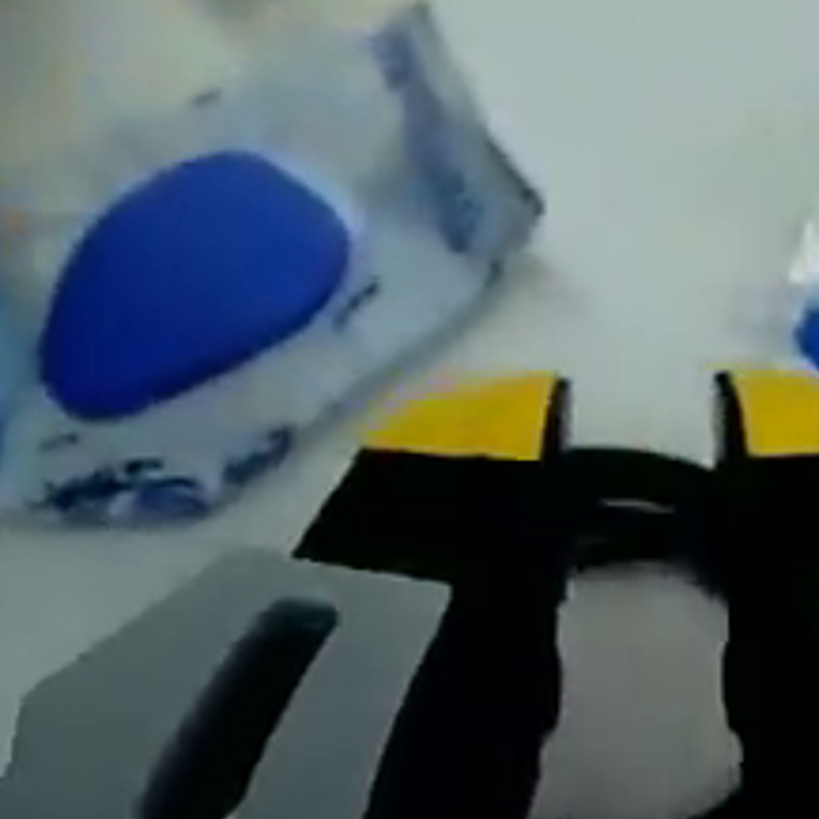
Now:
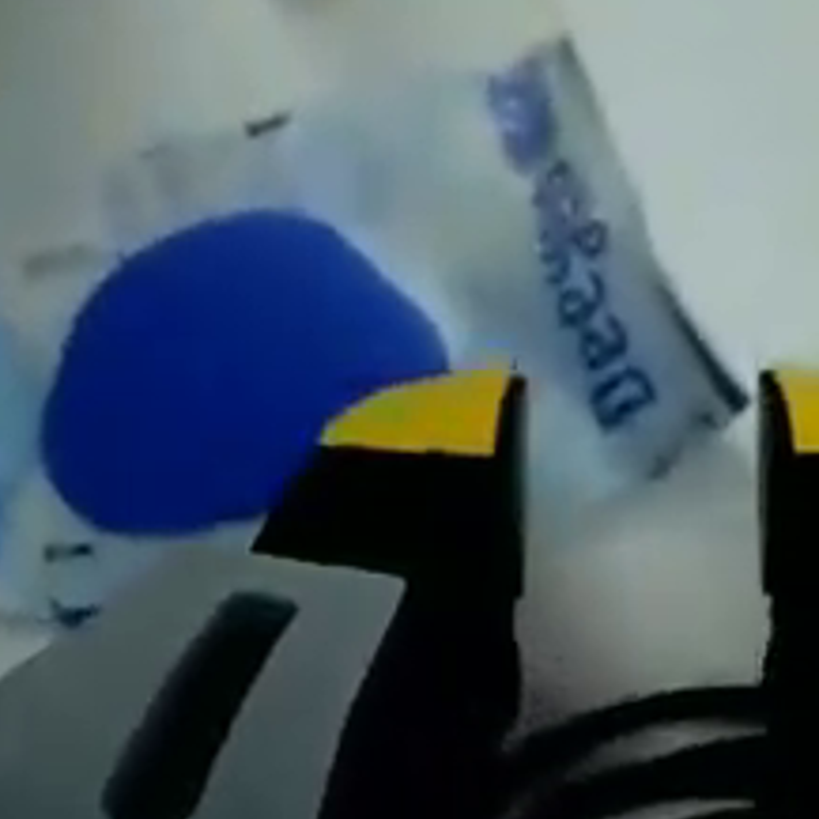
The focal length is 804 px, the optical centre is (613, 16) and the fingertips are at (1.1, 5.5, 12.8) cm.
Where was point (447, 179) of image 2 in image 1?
[343, 108]
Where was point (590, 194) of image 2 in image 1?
[438, 97]
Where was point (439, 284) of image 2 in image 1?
[343, 183]
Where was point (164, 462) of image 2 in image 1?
[142, 357]
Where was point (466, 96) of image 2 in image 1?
[354, 51]
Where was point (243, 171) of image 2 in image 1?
[190, 132]
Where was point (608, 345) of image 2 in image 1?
[452, 188]
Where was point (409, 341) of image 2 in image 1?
[321, 221]
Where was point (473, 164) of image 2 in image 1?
[361, 93]
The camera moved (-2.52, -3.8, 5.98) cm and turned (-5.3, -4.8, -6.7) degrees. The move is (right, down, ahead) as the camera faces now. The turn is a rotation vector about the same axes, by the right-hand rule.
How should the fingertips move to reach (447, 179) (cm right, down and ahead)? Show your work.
Same point in image 1: (343, 108)
Lens distortion: small
Corrected for the turn = (343, 108) rotated by (5.3, 4.8, 6.7) degrees = (413, 5)
Disparity in y = 5 - 179 = -174 px
Pixels from centre = 5 - 16 = -11 px
Depth = (focal length * move down - pixels from centre * move ahead) / disparity = (804 * (-3.8) - (-11) * 5.98) / (-174) = (-3055.2 - (-65.78)) / (-174) = -2989.42 / (-174) = 17.2 cm
Right of the camera ~ -3.7 cm
Down from the camera ~ 3.6 cm
From the fingertips = (right, down, depth) - fingertips = (-3.7, 3.6, 17.2) - (1.1, 5.5, 12.8) = (-4.8, -1.9, 4.4) cm
Between the fingers? no
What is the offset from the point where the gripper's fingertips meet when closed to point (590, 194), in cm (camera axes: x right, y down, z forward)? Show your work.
Same point in image 1: (438, 97)
Lens distortion: small
Corrected for the turn = (438, 97) rotated by (5.3, 4.8, 6.7) degrees = (504, 5)
Disparity in y = 5 - 194 = -189 px
Pixels from centre = 5 - 16 = -11 px
Depth = (focal length * move down - pixels from centre * move ahead) / disparity = (804 * (-3.8) - (-11) * 5.98) / (-189) = (-3055.2 - (-65.78)) / (-189) = -2989.42 / (-189) = 15.8 cm
Right of the camera = (x - centre x) * depth / focal length = (590 - 613) * 15.8 / 804 = -0.5 cm
Down from the camera = (y - centre y) * depth / focal length = (194 - 16) * 15.8 / 804 = 3.5 cm
From the fingertips = (right, down, depth) - fingertips = (-0.5, 3.5, 15.8) - (1.1, 5.5, 12.8) = (-1.6, -2.0, 3.0) cm
Between the fingers? no
